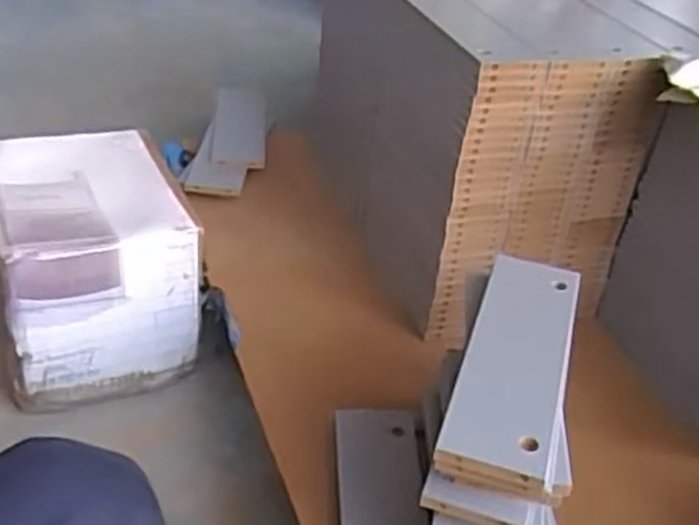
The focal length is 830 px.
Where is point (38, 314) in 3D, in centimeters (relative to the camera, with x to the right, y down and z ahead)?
(-35.1, 5.6, 96.6)

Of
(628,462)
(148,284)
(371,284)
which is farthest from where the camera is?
(371,284)

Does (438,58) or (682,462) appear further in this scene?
(438,58)

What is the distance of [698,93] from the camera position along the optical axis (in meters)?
0.800

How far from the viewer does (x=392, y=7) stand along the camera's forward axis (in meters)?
1.047

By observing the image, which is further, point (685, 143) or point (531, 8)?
point (531, 8)

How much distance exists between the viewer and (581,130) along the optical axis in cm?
91.0

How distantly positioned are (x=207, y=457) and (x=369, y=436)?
251 mm

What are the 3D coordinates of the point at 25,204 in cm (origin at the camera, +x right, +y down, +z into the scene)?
(-39.2, -7.2, 102.2)

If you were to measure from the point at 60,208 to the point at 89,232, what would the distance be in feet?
0.265

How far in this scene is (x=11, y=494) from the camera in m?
0.427

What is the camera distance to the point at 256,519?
0.946 meters

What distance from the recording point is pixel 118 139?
114.7cm

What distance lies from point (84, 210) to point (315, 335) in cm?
32.4

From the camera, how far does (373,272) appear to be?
1.185m

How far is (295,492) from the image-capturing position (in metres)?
0.889

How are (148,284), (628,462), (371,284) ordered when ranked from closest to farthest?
(628,462), (148,284), (371,284)

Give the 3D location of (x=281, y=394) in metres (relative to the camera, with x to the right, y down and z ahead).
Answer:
(-0.080, 0.154, 1.011)

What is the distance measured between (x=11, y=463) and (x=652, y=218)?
0.788m

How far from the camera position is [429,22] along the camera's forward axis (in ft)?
3.226

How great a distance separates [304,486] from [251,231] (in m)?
0.465

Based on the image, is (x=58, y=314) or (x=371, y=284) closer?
(x=58, y=314)

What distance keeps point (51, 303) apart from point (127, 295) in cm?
8.5
